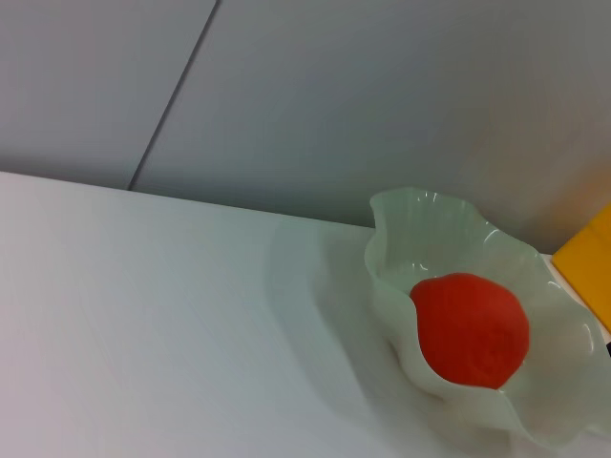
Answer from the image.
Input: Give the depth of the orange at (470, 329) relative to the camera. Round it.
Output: 37 cm
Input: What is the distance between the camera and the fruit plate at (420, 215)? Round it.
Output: 46 cm
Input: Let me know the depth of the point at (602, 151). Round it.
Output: 60 cm
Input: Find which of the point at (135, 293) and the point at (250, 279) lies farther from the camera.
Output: The point at (250, 279)
